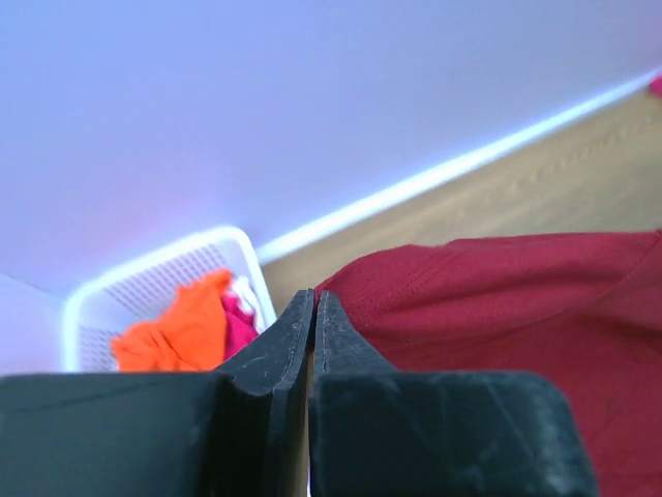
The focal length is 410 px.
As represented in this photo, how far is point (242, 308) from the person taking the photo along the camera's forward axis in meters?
0.539

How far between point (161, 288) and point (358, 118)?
36.4cm

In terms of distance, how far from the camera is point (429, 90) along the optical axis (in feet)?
1.637

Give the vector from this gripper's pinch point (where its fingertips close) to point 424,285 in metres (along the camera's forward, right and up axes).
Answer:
(0.018, 0.043, 0.003)

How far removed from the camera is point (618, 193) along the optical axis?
591mm

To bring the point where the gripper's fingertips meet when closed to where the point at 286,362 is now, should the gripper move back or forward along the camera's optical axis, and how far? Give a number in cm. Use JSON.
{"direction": "back", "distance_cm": 6.6}

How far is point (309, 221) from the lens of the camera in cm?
63.7

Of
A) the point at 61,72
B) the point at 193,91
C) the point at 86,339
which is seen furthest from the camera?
the point at 86,339

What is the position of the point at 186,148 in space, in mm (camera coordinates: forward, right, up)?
(429, -157, 113)

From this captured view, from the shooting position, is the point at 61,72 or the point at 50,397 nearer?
the point at 50,397

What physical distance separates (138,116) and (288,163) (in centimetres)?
18.3

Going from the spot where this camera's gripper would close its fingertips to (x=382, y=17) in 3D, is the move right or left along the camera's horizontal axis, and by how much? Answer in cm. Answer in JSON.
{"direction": "right", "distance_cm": 5.3}

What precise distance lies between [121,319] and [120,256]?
0.112 m

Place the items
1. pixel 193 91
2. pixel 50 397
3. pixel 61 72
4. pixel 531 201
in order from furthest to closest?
pixel 531 201 → pixel 193 91 → pixel 61 72 → pixel 50 397

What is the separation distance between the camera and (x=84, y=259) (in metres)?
0.509

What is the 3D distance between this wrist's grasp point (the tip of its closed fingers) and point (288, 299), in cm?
45.9

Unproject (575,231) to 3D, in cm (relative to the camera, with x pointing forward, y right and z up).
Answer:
(57.2, 34.5, 3.3)

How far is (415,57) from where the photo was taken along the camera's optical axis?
0.448 metres

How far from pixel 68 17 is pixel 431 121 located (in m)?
0.417

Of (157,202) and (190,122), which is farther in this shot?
(157,202)

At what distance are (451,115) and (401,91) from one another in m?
0.110

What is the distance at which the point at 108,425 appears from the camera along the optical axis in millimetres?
32

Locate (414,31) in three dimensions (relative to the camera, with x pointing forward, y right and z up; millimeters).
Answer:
(418, 84, 232)

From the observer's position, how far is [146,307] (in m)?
0.600

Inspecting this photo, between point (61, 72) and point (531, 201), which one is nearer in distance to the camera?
point (61, 72)

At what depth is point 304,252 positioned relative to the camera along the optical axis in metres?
0.631

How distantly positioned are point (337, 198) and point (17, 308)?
16.99 inches
